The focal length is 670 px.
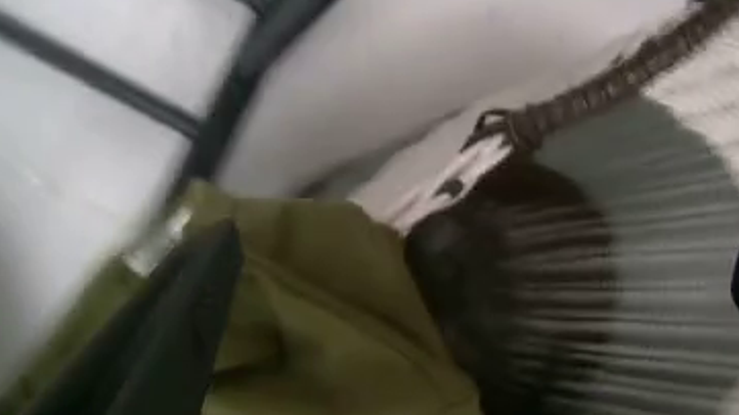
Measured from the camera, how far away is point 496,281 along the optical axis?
74.3cm

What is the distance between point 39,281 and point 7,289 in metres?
0.025

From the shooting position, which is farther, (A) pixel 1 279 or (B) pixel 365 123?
(B) pixel 365 123

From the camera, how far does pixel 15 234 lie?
60.4cm

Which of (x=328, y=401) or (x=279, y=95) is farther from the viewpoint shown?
(x=279, y=95)

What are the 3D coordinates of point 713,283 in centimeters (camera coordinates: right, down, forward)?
(30.7, 6.7, 56.6)

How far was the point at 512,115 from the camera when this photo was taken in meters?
0.259

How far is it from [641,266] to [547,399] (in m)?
0.167

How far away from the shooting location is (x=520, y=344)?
72.3 cm

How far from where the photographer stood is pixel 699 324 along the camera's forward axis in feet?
1.876

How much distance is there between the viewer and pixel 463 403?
0.692 ft

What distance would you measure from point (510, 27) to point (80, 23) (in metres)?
0.463

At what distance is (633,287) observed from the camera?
640 mm

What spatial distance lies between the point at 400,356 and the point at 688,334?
47.2 centimetres

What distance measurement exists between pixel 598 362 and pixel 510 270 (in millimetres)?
144

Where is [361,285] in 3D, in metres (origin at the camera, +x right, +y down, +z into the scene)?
(-0.003, 0.026, 0.227)

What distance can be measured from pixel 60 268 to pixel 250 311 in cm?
46.3

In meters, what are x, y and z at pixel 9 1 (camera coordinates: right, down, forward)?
(-0.310, -0.178, 0.623)

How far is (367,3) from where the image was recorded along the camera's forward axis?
2.435 feet

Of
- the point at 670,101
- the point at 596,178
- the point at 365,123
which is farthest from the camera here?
the point at 365,123

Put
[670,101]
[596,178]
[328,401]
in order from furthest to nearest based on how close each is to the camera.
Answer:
1. [596,178]
2. [670,101]
3. [328,401]

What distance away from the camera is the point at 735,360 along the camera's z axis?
0.527m
